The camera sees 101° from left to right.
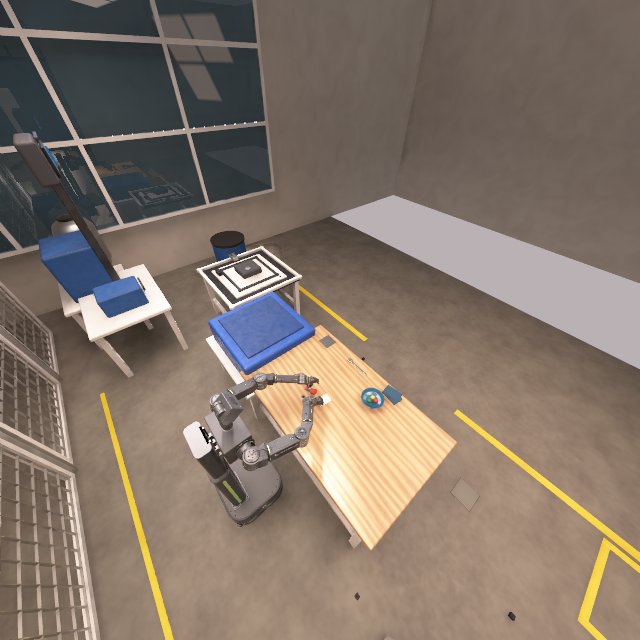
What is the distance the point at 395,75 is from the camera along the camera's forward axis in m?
5.381

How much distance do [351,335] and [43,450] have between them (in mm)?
3114

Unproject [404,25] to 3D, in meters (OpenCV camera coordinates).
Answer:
(1.581, -5.510, 4.918)

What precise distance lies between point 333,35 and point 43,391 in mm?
6290

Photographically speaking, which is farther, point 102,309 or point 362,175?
point 362,175

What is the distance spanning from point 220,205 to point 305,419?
13.830ft

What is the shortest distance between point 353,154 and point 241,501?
6.432 metres

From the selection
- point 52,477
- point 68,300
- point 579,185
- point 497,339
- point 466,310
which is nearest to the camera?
point 52,477

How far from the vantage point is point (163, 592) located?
1818 millimetres

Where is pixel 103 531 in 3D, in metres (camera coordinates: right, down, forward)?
(-1.687, 1.648, 2.048)

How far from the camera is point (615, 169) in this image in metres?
4.210

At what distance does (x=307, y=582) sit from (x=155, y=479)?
1.499 metres

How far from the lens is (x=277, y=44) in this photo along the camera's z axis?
3.823 meters

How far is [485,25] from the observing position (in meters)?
4.617

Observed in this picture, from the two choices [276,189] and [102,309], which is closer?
[102,309]

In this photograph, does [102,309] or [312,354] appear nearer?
[312,354]

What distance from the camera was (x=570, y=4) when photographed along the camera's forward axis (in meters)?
3.859

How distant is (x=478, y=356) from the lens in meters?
3.346

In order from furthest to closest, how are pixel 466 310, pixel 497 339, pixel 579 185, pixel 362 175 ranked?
pixel 362 175 > pixel 579 185 > pixel 466 310 > pixel 497 339

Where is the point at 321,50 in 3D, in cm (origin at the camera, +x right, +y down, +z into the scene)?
(2.4, -434.8, 424.1)

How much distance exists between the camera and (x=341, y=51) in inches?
175.08

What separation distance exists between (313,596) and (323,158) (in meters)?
6.290

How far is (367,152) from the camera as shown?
6012 mm
